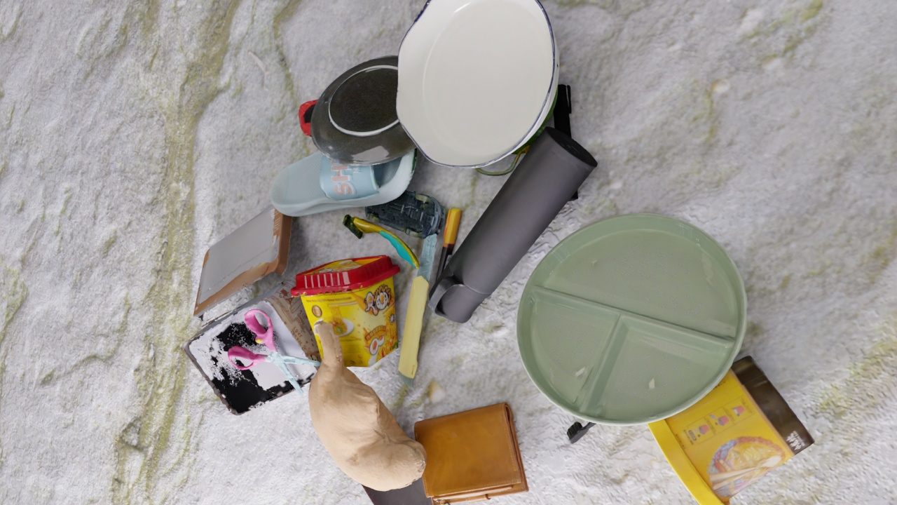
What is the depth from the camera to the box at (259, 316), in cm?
88.9
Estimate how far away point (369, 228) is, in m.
0.801
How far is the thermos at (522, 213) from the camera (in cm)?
71.4
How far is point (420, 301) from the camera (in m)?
0.795
